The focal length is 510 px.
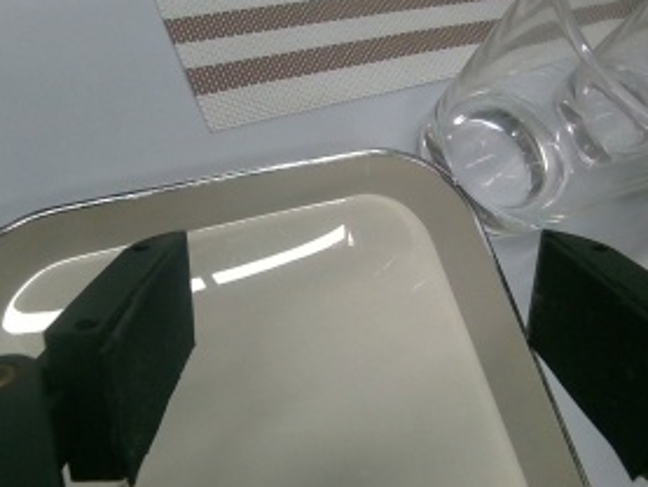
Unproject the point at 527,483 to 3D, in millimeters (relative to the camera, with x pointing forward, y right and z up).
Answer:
(165, 65, -77)

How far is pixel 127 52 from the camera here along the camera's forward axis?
175 millimetres

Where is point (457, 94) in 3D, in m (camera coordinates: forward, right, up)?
(0.190, 0.050, 0.056)

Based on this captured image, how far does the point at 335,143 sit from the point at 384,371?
8.4 cm

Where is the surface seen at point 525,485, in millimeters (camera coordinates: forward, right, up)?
(166, 65, -78)

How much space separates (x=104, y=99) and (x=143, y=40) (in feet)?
0.094

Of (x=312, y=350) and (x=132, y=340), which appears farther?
(x=312, y=350)

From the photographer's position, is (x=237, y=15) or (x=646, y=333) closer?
(x=646, y=333)

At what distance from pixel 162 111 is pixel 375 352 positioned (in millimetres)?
109

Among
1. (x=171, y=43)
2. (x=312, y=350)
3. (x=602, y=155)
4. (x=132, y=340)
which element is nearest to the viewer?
(x=132, y=340)

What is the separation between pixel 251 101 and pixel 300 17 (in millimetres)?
48

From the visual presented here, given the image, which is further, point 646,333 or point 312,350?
point 312,350

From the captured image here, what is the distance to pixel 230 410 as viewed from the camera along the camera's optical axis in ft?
0.482

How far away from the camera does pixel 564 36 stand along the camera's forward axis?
0.123 meters

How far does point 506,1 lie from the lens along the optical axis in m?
0.248

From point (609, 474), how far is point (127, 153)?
0.202 metres

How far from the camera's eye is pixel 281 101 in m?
0.189

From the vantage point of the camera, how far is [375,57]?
210mm

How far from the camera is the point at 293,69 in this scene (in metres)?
0.195

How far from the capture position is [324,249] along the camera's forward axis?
0.556ft

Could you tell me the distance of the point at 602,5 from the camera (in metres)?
0.180

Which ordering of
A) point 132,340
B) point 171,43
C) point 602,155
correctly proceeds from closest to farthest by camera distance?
point 132,340 < point 602,155 < point 171,43
